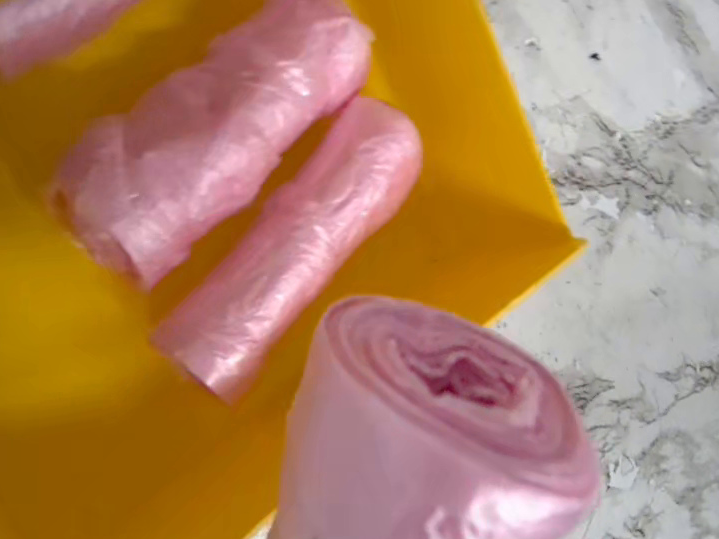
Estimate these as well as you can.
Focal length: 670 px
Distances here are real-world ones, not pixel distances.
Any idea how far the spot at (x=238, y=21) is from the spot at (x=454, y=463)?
approximately 18.2 centimeters

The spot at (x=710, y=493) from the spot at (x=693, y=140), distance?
approximately 21.5 centimeters

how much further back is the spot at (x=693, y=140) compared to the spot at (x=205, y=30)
approximately 23.2 centimeters

